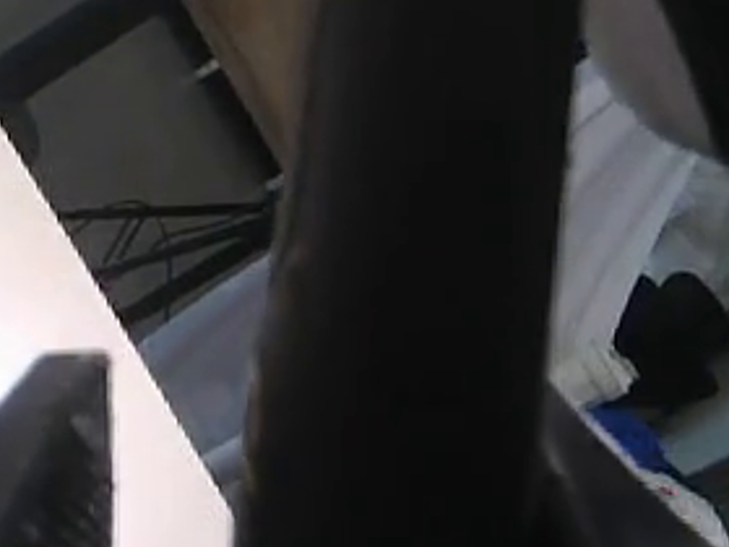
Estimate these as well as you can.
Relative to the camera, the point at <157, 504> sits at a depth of 71 cm.
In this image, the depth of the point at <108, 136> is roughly 295 cm.
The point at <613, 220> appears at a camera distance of 210 cm.
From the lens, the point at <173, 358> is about 229 cm away.
